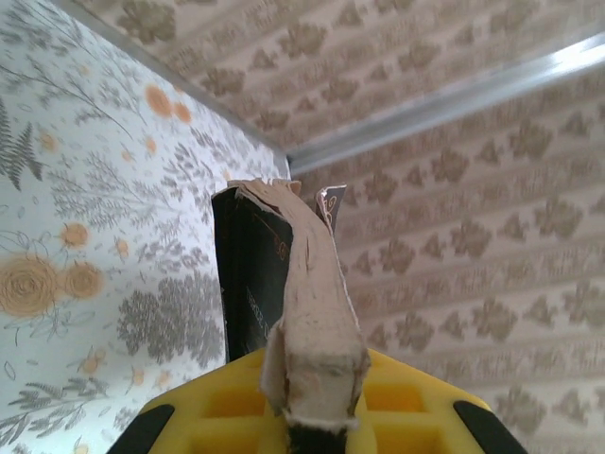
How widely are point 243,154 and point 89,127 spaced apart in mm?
274

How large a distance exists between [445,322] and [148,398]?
49.6cm

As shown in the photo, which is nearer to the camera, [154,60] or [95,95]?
[95,95]

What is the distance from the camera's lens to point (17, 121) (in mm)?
288

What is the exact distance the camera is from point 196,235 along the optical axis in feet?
1.457

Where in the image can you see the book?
(249, 284)

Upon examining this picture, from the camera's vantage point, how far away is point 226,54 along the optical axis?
1.654ft

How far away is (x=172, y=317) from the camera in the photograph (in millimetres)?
378

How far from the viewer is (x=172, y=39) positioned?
462 millimetres

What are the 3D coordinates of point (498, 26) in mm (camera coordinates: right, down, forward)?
(285, -298, 538)

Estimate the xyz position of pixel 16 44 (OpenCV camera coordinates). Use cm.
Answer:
(-24.1, -15.2, 30.4)

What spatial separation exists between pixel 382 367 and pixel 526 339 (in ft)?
2.055

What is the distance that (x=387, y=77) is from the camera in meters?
0.612

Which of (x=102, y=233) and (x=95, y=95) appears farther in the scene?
(x=95, y=95)

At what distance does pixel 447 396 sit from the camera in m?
0.065

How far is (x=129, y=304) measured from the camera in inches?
13.26

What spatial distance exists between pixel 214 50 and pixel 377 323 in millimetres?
531
